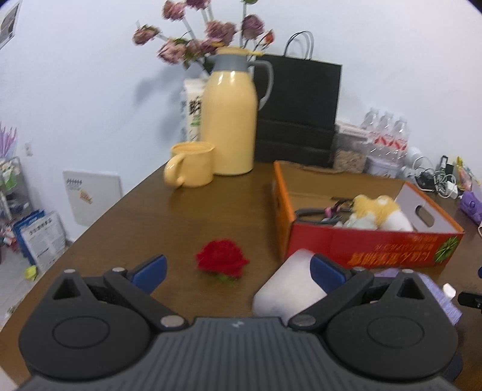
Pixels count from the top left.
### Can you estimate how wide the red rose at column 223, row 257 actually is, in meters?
That'd be about 0.057 m.

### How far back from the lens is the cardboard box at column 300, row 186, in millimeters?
Depth: 454 mm.

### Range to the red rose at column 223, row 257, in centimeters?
24.5 cm, roughly.

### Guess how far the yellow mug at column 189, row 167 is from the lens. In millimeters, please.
Its depth is about 452 mm.

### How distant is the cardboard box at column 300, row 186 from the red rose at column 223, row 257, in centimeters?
About 27.1 cm apart.

